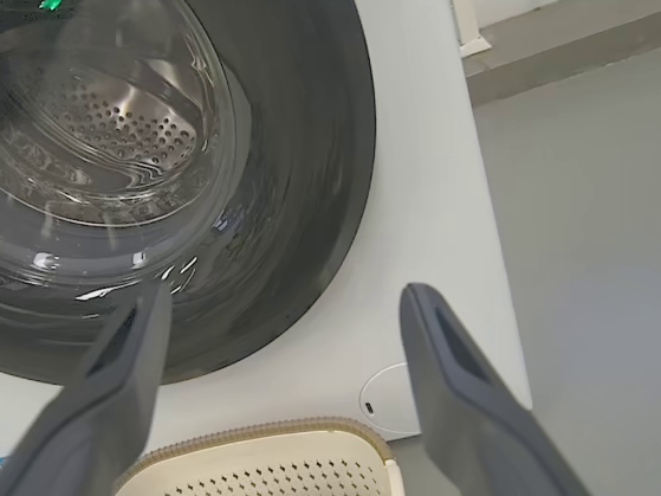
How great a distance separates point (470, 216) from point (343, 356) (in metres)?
0.178

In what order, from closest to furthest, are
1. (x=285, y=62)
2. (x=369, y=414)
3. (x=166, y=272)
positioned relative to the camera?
(x=285, y=62) < (x=166, y=272) < (x=369, y=414)

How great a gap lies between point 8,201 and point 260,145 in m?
0.233

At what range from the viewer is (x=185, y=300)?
453 mm

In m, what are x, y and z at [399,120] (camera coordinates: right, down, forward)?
(0.048, -0.090, 0.414)

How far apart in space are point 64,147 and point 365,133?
0.254 m

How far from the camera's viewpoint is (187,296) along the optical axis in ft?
1.486

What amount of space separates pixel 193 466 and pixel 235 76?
0.376m

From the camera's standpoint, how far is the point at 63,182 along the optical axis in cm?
46.5

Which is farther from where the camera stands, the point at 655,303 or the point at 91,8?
the point at 655,303

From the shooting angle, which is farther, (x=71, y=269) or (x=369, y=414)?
(x=369, y=414)

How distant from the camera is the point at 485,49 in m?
1.134

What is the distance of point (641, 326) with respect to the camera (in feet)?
2.179

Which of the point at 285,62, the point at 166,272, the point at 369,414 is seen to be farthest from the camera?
the point at 369,414

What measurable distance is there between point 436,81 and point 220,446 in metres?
0.375

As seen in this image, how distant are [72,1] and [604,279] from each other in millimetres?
650

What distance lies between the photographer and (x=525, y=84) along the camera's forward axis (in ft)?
3.674

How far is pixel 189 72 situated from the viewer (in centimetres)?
40.6

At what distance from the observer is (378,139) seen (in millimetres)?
421

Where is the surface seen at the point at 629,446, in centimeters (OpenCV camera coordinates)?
(26.7, 17.8, 56.4)

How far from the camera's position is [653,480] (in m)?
0.536

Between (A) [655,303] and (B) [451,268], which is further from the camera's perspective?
(A) [655,303]

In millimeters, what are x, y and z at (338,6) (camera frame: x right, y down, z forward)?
(5, -137, 324)
